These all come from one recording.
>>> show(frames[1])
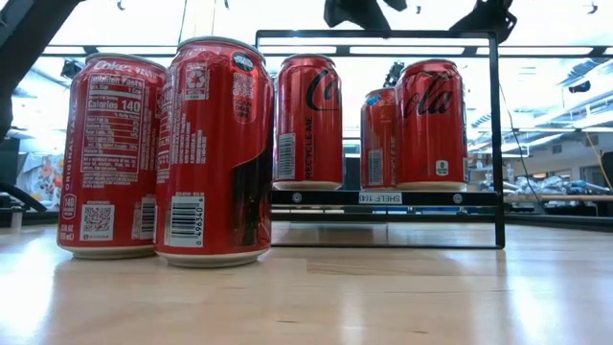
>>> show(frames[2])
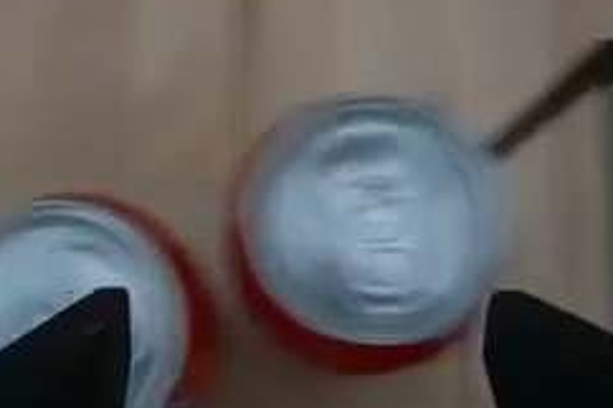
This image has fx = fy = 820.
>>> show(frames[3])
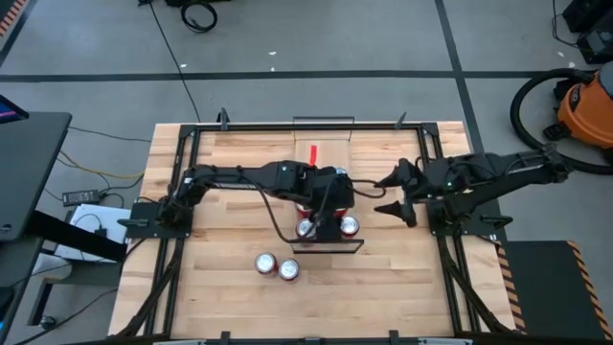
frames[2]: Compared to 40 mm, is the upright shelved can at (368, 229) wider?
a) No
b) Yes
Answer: b)
